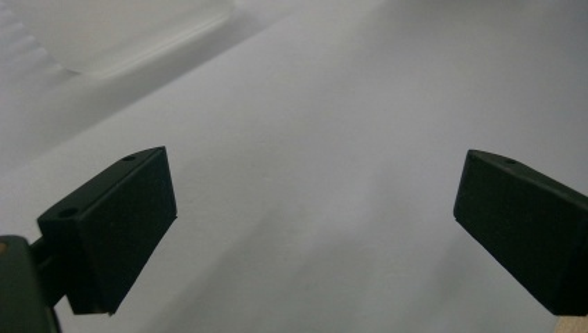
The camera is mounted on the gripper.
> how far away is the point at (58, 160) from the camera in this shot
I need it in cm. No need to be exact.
15 centimetres.
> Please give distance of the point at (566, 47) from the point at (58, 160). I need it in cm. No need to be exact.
31 centimetres.
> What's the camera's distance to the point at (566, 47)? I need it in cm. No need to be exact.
19 centimetres.
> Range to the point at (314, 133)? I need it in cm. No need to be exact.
16 centimetres.
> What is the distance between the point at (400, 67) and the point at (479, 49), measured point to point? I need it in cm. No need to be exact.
6 centimetres.
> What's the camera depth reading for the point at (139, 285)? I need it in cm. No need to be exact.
12 centimetres.
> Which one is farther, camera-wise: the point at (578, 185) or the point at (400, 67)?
The point at (400, 67).
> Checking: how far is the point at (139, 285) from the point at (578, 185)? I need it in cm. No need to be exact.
20 centimetres.
